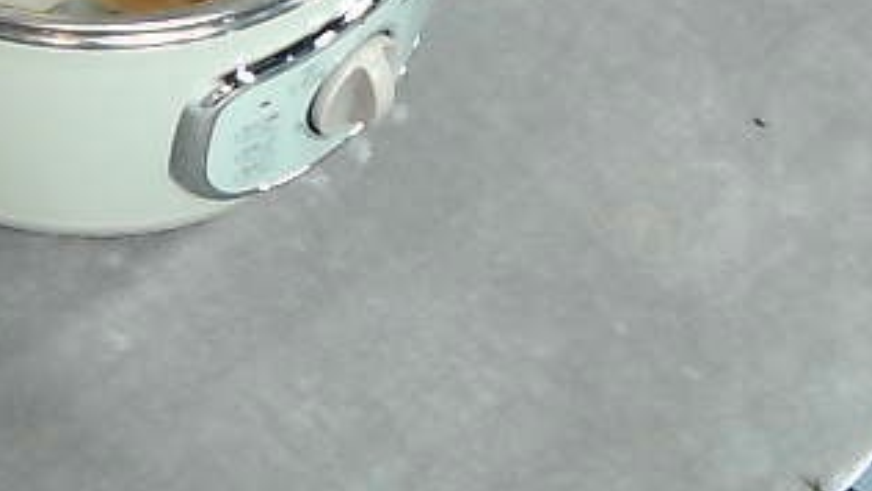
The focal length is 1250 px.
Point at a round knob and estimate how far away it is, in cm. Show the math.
Location: (354, 97)
Edges: (318, 133), (396, 55)
Size in pixels = √((396 − 318)² + (133 − 55)²) = 110 px
Physical size ≈ 3.6 cm
Distance from the camera = focal length × physical size ÷ size in pixels = 1250 × 3.6 ÷ 110 = 40.9 cm
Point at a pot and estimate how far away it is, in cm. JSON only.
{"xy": [48, 86], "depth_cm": 36.3}
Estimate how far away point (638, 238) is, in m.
0.506
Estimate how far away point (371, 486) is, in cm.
45.5
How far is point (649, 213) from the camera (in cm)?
51.2
